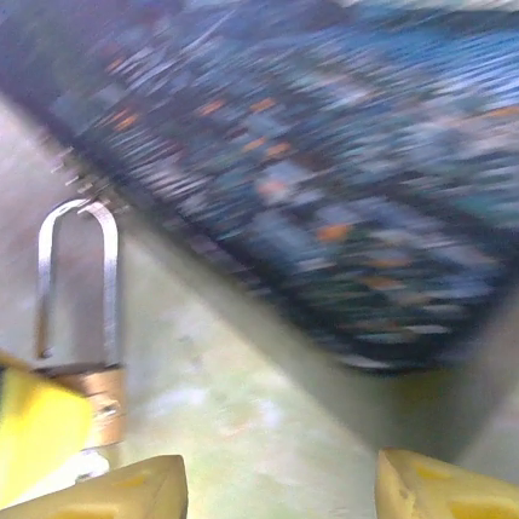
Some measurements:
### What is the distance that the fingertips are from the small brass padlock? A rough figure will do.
0.10 meters

